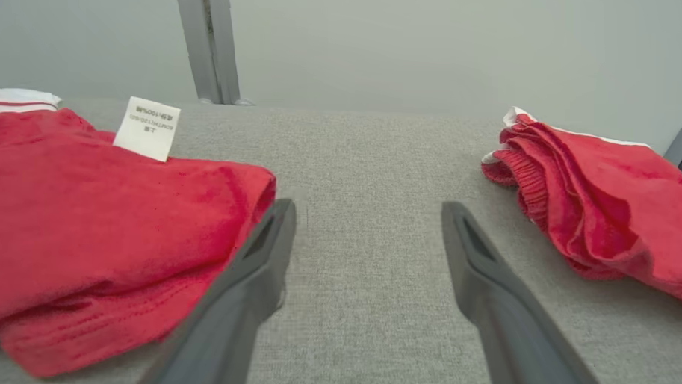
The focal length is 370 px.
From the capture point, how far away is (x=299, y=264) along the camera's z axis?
8.16 inches

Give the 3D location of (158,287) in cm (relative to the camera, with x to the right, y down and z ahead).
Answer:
(-8.0, 4.2, 16.5)

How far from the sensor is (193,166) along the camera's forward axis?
0.193 meters

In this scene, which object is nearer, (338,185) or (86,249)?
(86,249)

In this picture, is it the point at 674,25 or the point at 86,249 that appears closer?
the point at 86,249

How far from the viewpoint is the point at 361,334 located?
0.586 feet

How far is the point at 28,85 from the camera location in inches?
25.25

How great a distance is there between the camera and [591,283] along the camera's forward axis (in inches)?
8.36

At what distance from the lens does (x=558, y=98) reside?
2.267 ft

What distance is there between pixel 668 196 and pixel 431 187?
0.489ft

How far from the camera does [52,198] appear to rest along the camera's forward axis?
0.528 feet

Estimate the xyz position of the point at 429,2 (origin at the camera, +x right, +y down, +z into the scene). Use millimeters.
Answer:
(144, -305, 577)

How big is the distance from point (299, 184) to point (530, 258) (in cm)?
15.9

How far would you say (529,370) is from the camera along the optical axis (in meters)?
0.061

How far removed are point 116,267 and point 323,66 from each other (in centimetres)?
54.9

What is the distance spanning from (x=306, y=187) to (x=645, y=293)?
0.220 m

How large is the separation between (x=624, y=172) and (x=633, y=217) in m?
0.086

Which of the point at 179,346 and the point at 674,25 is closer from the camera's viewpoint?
the point at 179,346

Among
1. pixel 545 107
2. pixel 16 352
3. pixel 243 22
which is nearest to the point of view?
pixel 16 352

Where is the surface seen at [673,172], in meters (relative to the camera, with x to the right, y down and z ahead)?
(0.252, -0.015, 0.263)

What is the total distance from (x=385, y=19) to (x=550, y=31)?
0.292 m

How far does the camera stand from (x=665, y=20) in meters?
0.602

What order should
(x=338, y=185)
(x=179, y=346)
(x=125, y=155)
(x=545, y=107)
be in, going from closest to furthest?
(x=179, y=346), (x=125, y=155), (x=338, y=185), (x=545, y=107)
